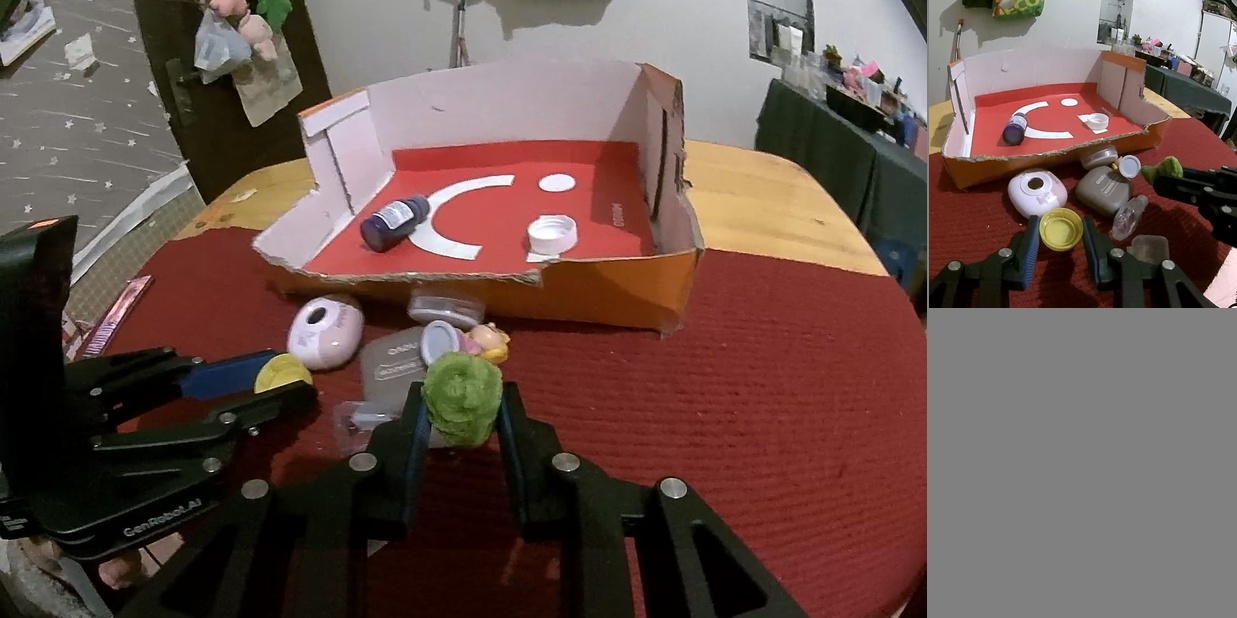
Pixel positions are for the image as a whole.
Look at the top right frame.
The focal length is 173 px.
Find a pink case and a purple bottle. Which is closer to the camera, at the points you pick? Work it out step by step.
Pink case: pixel (1036, 192), depth ≈ 13.9 cm
Purple bottle: pixel (1015, 128), depth ≈ 19.5 cm
Compare the depths: 13.9 < 19.5
Closer: pink case
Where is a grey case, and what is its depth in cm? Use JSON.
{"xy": [1104, 190], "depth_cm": 15.1}
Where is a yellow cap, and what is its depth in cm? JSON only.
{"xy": [1061, 232], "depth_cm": 11.5}
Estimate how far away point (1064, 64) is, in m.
0.294
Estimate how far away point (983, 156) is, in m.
0.136
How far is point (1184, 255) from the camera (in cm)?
12.3
